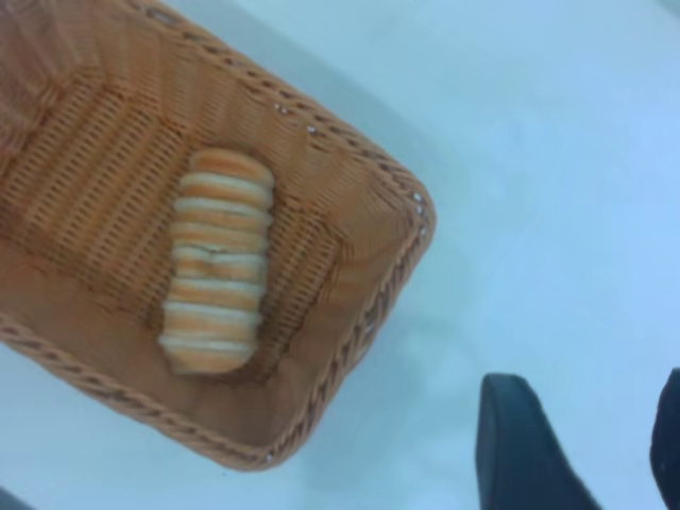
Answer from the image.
Does the bread at x=223, y=218 measure less than 30 mm from side to side?
A: Yes
B: No
Answer: B
What distance is the bread at x=223, y=218 from the camera at?
A: 774 mm
B: 400 mm
Answer: B
Longest visible extent of the bread at x=223, y=218?
A: 270 mm
B: 140 mm
Answer: B
The bread at x=223, y=218 from the basket at x=117, y=87, distance?
A: 129 mm
B: 264 mm
Answer: A
